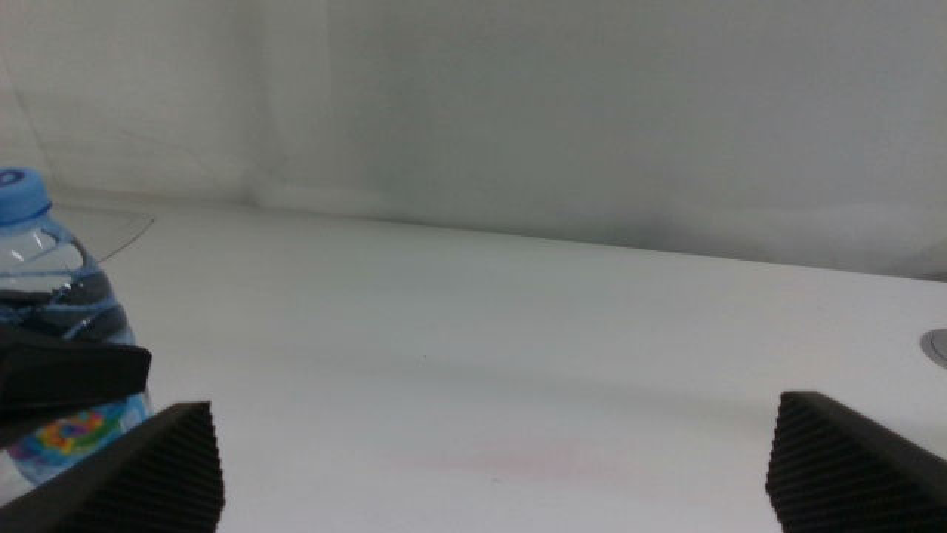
Approach-axis distance from fingertips to the bottle near (42,282), please. Tell me briefly.
15.1 cm from the fingertips.

Is the tool tip left of the bottle near (42,282)?
no

